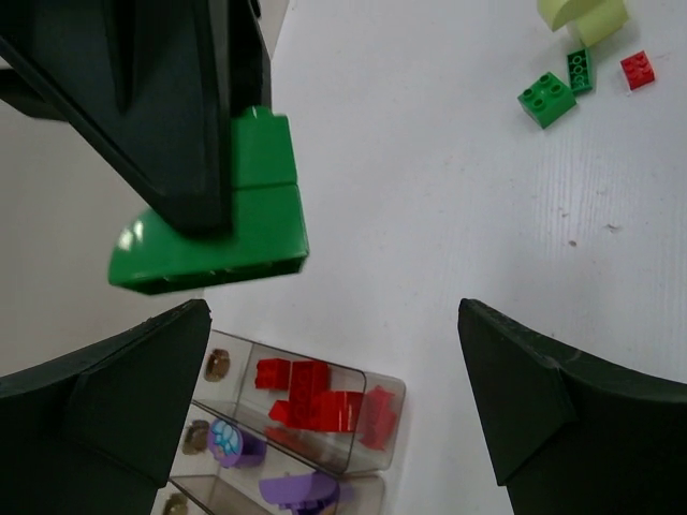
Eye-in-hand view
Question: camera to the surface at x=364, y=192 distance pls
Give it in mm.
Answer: Approximately 467 mm

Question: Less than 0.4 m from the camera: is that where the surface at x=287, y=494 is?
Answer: Yep

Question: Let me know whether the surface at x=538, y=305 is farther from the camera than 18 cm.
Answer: Yep

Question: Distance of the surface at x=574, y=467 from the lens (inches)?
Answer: Approximately 2.9 in

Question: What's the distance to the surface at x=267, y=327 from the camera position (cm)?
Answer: Approximately 49.9 cm

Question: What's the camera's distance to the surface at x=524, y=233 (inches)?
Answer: Approximately 13.3 in

